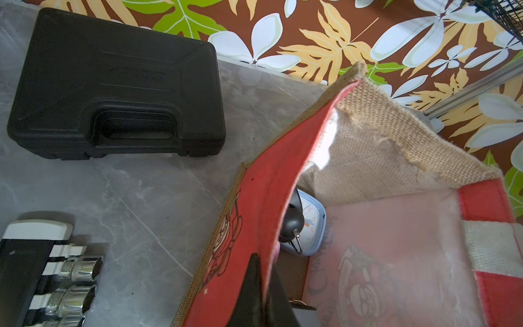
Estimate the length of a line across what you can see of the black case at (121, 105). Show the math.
True size ≈ 18.7 cm
Opposite edges: (111, 153), (139, 27)
Size in pixels = √((139 - 111)² + (153 - 27)²) = 129 px
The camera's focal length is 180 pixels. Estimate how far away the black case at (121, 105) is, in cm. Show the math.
Depth = focal length · true size / size in pixels = 180 · 18.7 / 129 = 26.1 cm
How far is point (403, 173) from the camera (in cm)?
19.0
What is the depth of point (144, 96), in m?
0.248
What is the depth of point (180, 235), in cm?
26.6
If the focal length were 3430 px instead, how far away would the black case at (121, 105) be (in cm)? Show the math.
Depth = focal length · true size / size in pixels = 3430 · 18.7 / 129 = 497.2 cm
